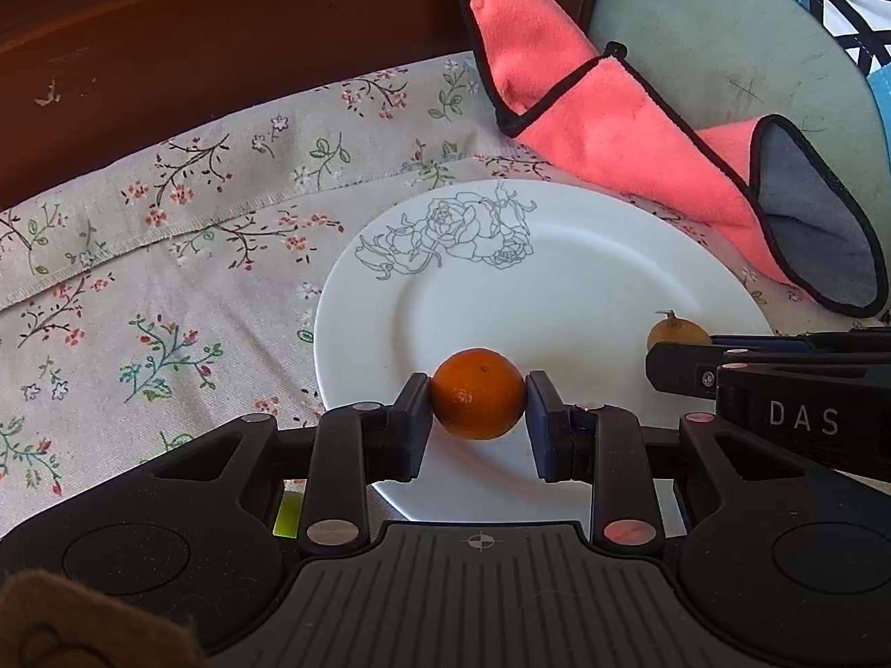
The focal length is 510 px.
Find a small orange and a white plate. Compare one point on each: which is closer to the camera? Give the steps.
Small orange: pixel (476, 393), depth: about 14.0 cm
White plate: pixel (551, 281), depth: about 23.4 cm
Compare the depths: 14.0 < 23.4
Closer: small orange
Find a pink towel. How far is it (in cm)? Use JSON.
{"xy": [591, 120], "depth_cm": 31.4}
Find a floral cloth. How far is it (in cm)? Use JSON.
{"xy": [109, 281], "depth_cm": 19.8}
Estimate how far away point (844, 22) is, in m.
0.217
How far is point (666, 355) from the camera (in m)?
0.176
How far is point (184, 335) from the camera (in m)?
0.185
